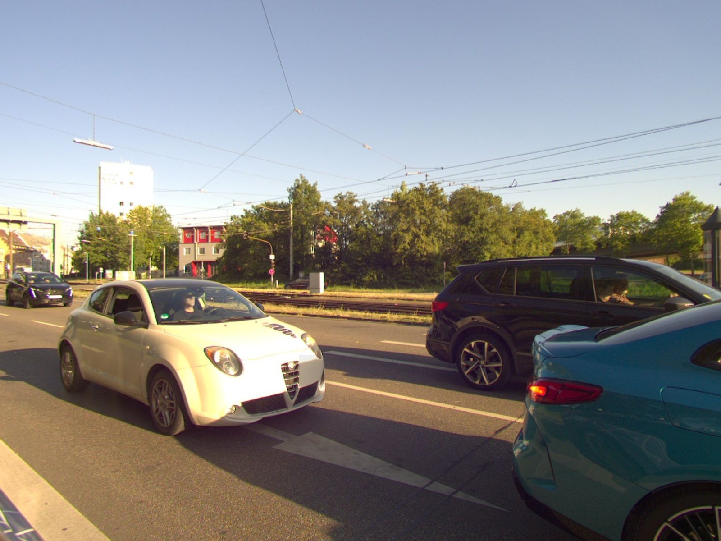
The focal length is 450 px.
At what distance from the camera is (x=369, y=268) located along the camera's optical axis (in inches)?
2061

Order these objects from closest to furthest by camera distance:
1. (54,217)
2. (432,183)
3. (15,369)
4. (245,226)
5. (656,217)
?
(15,369)
(54,217)
(432,183)
(245,226)
(656,217)

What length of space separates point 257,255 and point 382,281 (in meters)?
23.1

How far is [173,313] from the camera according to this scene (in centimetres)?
575

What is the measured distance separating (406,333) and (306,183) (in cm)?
5225

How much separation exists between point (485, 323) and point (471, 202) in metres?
46.0

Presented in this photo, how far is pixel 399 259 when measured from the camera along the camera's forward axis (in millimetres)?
47899

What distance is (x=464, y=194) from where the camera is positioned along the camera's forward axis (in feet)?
160

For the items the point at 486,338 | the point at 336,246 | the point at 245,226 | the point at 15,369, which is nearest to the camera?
the point at 486,338

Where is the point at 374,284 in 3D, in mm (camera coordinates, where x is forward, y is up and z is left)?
(49768, -1461, -1572)

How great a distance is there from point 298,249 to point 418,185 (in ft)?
70.2

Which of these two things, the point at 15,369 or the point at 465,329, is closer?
the point at 465,329

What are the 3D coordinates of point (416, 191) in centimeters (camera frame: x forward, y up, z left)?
(4925, 836, -605)

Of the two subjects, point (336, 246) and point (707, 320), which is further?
point (336, 246)

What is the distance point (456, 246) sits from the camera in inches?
2132

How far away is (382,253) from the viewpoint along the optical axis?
170ft

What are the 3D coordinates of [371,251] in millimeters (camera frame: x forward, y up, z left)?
(52300, 2100, -1302)

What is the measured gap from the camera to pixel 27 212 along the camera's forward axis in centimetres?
3588

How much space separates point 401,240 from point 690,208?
55.4m

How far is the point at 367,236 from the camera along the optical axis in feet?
192

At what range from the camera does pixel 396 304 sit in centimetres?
2511

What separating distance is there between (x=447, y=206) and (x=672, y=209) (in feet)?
156

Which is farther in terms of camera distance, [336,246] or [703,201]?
[703,201]
